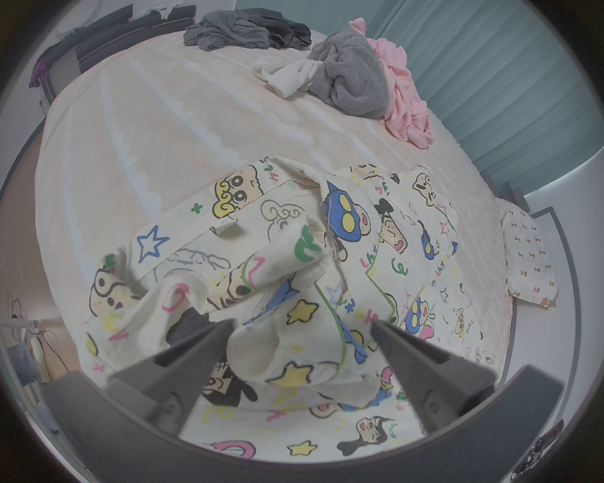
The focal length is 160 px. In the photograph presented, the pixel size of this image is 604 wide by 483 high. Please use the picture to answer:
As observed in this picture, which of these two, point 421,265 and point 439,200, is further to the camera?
point 439,200

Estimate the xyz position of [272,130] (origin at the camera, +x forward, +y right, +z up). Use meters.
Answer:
(0.157, -0.031, 0.121)

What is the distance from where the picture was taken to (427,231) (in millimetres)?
178

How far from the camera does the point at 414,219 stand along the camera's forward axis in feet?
0.552

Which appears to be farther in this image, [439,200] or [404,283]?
[439,200]

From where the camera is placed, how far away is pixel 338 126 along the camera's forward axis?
0.195m

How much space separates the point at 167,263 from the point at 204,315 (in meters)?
0.043

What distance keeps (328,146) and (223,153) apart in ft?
0.383

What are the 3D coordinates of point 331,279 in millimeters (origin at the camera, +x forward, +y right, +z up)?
(132, 25, -32)

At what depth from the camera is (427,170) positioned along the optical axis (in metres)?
0.206

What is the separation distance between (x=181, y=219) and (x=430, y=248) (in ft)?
0.856

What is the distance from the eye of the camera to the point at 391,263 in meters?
0.143

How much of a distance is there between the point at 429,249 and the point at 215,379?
24.5 centimetres

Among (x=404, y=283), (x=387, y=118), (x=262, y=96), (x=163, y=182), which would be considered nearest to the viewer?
(x=163, y=182)

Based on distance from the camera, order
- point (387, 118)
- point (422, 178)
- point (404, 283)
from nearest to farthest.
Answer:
point (404, 283), point (422, 178), point (387, 118)

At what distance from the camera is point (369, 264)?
131mm

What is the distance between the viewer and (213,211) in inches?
4.39

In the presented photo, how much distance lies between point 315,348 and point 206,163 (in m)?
0.161

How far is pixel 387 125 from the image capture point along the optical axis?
0.247 meters

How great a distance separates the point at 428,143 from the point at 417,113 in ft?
0.273

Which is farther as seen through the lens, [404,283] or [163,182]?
[404,283]

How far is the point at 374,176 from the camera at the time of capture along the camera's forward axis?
0.164 metres

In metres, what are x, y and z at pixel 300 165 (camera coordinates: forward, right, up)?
(0.125, 0.000, 0.061)
